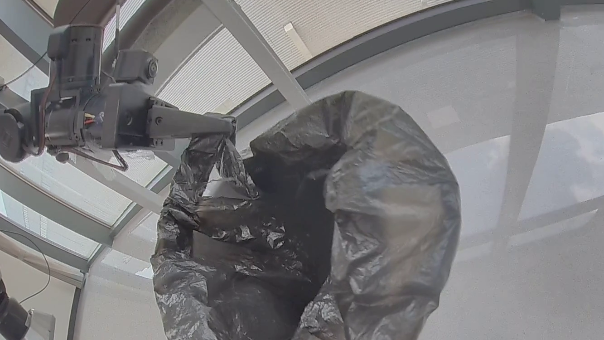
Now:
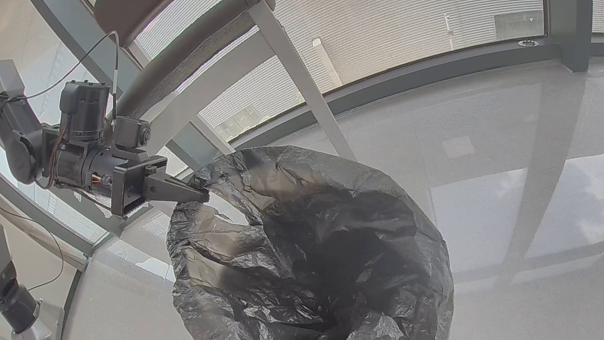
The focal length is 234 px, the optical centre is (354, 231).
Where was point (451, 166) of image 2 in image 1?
[427, 122]
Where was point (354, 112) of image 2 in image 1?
[324, 83]
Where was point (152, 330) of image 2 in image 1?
[151, 333]
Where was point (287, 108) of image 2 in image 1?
[254, 91]
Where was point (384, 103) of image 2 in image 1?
[356, 71]
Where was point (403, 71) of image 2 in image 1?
[371, 37]
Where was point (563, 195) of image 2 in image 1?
[549, 138]
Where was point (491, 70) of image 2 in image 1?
[463, 25]
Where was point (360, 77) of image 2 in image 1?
[329, 49]
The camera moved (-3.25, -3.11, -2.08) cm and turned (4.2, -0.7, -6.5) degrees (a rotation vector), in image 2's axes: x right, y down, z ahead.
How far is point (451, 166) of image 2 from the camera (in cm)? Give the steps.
Match in image 1: (427, 122)
Lens distortion: too large to triangulate
Depth ~ 48.8 cm
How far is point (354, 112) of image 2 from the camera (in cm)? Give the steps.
Match in image 1: (324, 83)
Lens distortion: too large to triangulate
Depth ~ 77.1 cm
